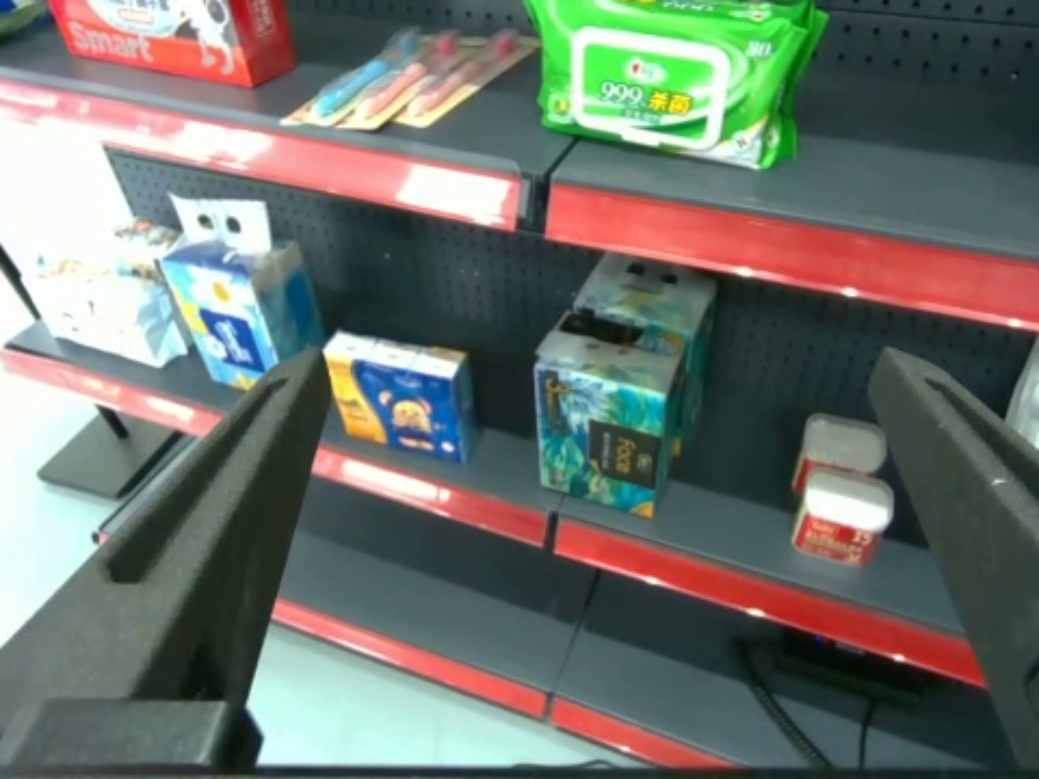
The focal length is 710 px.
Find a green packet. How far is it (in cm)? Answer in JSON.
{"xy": [669, 72], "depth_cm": 48.8}
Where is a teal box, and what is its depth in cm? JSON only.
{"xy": [245, 304], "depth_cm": 79.2}
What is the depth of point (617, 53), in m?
0.494
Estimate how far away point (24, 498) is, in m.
1.378
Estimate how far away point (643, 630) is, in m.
1.058
